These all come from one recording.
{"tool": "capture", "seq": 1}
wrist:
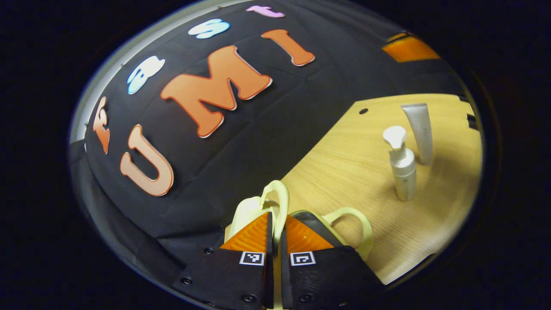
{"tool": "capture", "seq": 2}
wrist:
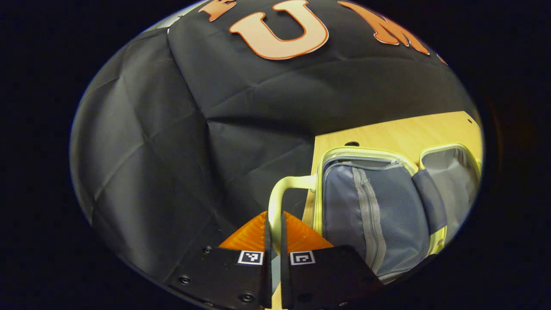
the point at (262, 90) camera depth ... 49.3 centimeters
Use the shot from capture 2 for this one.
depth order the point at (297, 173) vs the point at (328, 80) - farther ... the point at (297, 173)
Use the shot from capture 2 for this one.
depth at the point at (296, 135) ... 62.3 centimeters
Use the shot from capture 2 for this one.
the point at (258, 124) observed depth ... 61.1 centimeters
